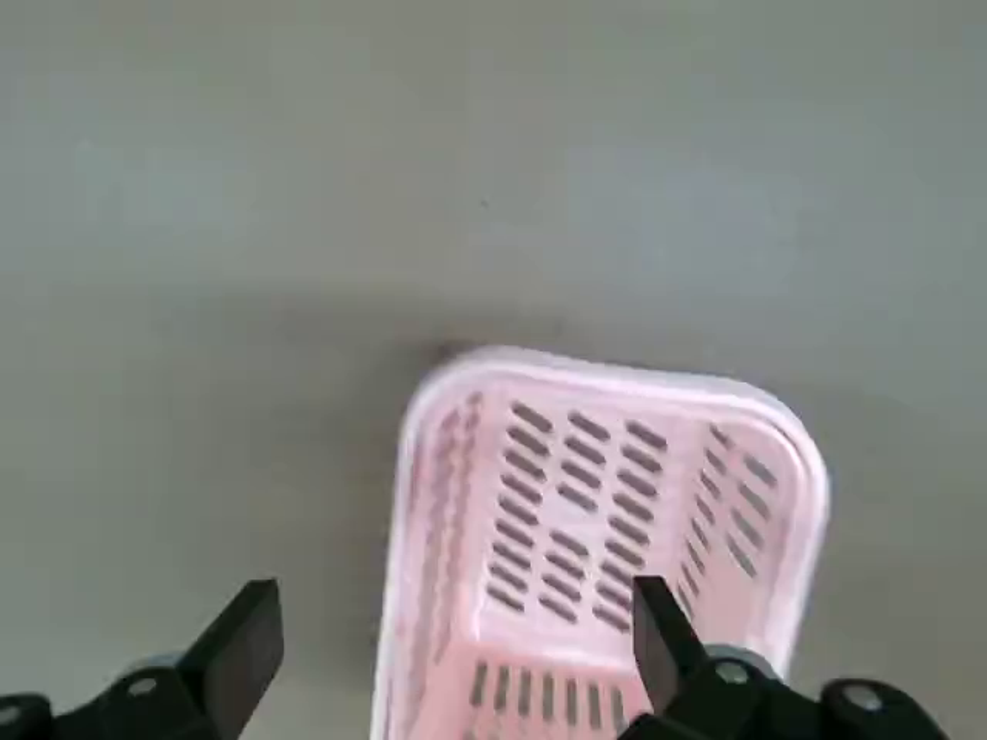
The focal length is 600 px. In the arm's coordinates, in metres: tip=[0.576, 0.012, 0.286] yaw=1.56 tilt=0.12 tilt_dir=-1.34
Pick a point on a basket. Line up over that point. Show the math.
Basket: at (602, 511)
Spot straight below the gripper: (531, 391)
Offset right in the image ≈ 0.051 m
Offset up in the image ≈ -0.088 m
Image right, in the arm's axes = (cos(yaw), sin(yaw)) = (cos(1.56), sin(1.56)) = (0.011, 1.000)
Image up, in the arm's axes = (-sin(yaw), cos(yaw)) = (-1.000, 0.011)
Move = offset right * image right + offset up * image up = 0.051 * (0.011, 1.000) + (-0.088) * (-1.000, 0.011) = (0.089, 0.050) m
Goal = tip + move = (0.576, 0.012) + (0.089, 0.050) = (0.665, 0.062) m
Distance to move = sqrt(0.089^2 + 0.050^2) = 0.102 m
Lined up to begin with (within 0.02 m)? 0.102 >= 0.02, so no
